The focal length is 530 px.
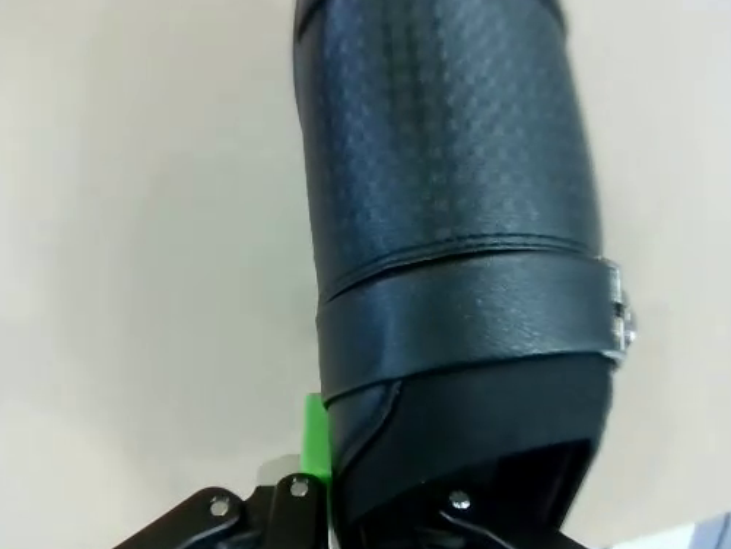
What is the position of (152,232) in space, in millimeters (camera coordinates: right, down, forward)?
(-113, -22, 267)

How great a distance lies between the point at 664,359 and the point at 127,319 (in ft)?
1.045

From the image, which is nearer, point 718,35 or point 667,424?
point 718,35

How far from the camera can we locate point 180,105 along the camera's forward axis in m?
0.250

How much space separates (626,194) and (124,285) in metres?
0.280

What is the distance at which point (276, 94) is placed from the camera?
249 mm

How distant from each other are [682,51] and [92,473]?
1.469 feet

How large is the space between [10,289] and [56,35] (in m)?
0.155

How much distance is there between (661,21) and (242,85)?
0.229 m

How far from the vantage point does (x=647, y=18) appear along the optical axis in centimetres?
23.6

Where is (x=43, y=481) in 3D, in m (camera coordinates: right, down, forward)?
(-0.229, 0.149, 0.310)

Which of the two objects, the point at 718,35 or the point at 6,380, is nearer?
the point at 718,35

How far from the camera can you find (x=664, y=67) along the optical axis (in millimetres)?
243

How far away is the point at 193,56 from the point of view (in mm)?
243

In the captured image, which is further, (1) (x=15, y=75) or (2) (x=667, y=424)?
(2) (x=667, y=424)

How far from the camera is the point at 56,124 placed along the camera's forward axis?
251 millimetres

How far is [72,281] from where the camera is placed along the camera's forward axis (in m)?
0.273

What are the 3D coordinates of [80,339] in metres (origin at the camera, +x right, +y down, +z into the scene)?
(-0.168, 0.039, 0.282)

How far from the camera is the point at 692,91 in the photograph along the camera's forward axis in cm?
24.6

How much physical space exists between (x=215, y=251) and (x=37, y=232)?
4.41 inches

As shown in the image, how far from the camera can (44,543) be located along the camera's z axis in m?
0.325
